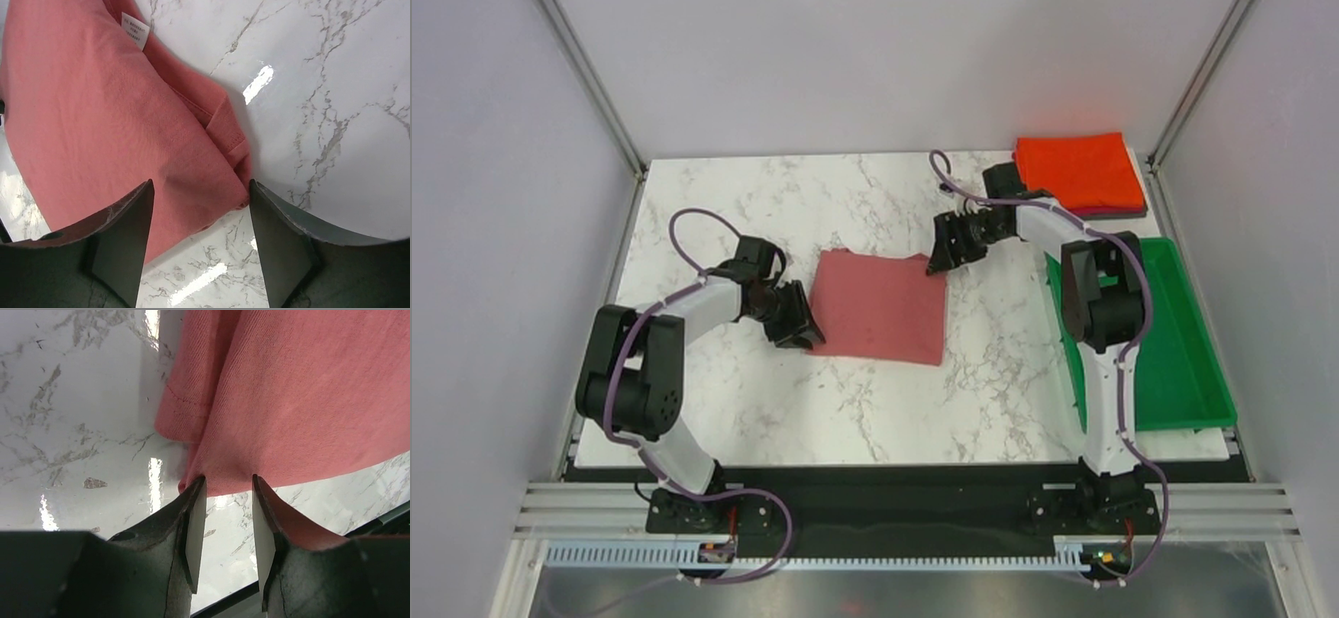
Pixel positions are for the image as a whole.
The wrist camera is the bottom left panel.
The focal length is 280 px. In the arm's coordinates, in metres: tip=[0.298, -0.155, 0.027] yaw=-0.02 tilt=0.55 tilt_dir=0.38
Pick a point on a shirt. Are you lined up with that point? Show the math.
Shirt: at (318, 383)
Going straight down, the gripper lands at: (223, 478)
Offset right in the image ≈ 0.051 m
Offset up in the image ≈ 0.046 m
Image right, in the arm's axes = (cos(yaw), sin(yaw)) = (cos(-0.02), sin(-0.02)) = (1.000, -0.020)
Image up, in the arm's axes = (-sin(yaw), cos(yaw)) = (0.020, 1.000)
Move = offset right × image right + offset up × image up = 0.051 × (1.000, -0.020) + 0.046 × (0.020, 1.000) = (0.052, 0.045) m
Goal = tip + move = (0.298, -0.155) + (0.052, 0.045) = (0.350, -0.110) m
Distance to move = √(0.052² + 0.045²) = 0.069 m
Lined up (within 0.02 m)? 0.069 ≥ 0.02, so no
